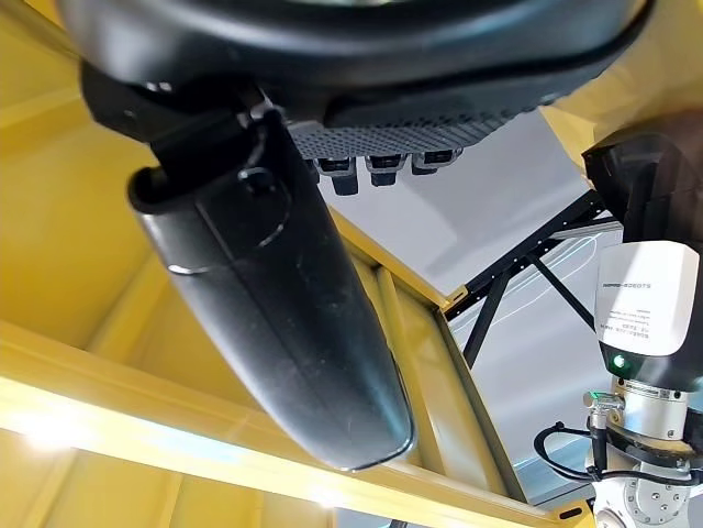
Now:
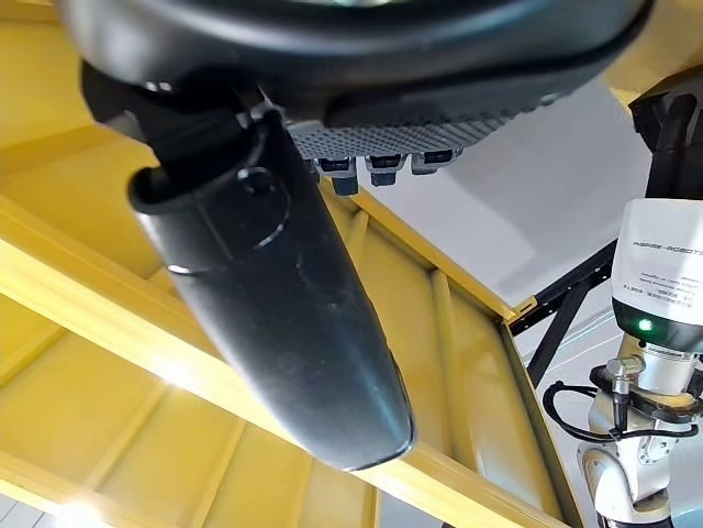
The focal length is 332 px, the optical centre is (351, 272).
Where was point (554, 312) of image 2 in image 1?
[481, 299]
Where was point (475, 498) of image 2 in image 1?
[445, 499]
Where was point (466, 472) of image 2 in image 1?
[436, 476]
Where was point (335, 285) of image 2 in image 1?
on the gripper
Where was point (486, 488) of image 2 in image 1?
[452, 487]
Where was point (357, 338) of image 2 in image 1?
on the gripper
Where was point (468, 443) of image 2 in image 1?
[432, 445]
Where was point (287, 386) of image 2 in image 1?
on the gripper
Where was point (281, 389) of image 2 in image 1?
on the gripper
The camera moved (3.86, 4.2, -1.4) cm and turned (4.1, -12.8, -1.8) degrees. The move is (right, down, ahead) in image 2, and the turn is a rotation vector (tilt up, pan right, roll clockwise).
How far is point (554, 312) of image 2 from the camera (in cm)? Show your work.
Same point in image 1: (481, 299)
Lens distortion: small
Without the rotation = (481, 299) rotated by (-4.1, 12.8, 1.8) degrees = (577, 334)
Parallax in x = 577 − 554 = 23 px
Pixels from centre = 577 − 351 = 226 px
Depth = (focal length × move right − pixels from centre × move ahead) / parallax = (332 × 3.86 − 226 × (-1.4)) / 23 = (1281.52 − (-316.4)) / 23 = 1597.92 / 23 = 69.5 cm
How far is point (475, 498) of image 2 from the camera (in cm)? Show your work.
Same point in image 1: (445, 499)
Lens distortion: small
Without the rotation = (445, 499) rotated by (-4.1, 12.8, 1.8) degrees = (531, 565)
Parallax in y = 565 − 498 = 67 px
Pixels from centre = 565 − 272 = 293 px
Depth = (focal length × move down − pixels from centre × move ahead) / parallax = (332 × 4.2 − 293 × (-1.4)) / 67 = (1394.4 − (-410.2)) / 67 = 1804.6 / 67 = 26.9 cm
